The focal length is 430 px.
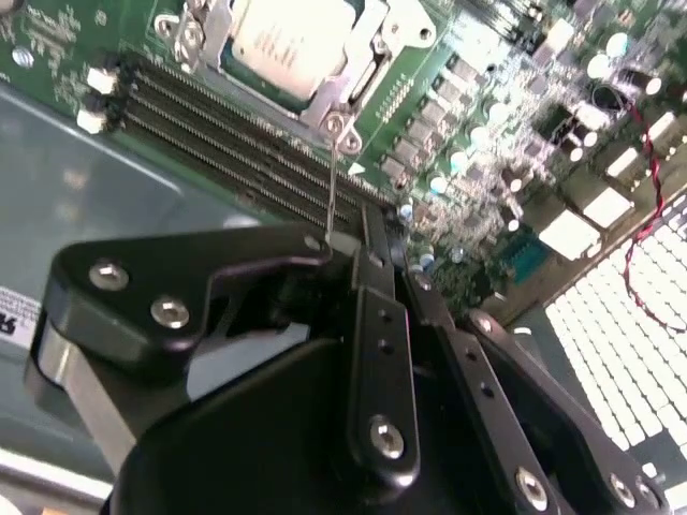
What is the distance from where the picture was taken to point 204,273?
0.083 metres

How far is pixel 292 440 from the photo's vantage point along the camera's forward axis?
6.5cm

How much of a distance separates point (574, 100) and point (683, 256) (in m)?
0.079

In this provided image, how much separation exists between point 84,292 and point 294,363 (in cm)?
3.7

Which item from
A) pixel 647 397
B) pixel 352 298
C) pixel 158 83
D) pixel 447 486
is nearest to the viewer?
pixel 447 486

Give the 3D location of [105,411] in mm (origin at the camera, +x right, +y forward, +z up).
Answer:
(-36, 65, -24)

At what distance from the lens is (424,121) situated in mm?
191

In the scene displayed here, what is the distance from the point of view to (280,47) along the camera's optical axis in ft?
0.571

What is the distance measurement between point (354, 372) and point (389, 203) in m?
0.154

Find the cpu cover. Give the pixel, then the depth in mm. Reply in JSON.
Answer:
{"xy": [352, 85], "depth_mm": 182}

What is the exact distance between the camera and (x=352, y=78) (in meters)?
0.181

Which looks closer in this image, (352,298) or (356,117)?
(352,298)

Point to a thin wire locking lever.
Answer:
[333,181]

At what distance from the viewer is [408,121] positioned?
195mm

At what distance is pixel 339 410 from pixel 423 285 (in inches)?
2.53

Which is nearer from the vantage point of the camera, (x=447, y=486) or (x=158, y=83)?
(x=447, y=486)

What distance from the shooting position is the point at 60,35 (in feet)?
0.604

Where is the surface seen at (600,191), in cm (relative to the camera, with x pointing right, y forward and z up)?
(11.1, 18.1, 2.8)

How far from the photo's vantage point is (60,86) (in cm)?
19.6
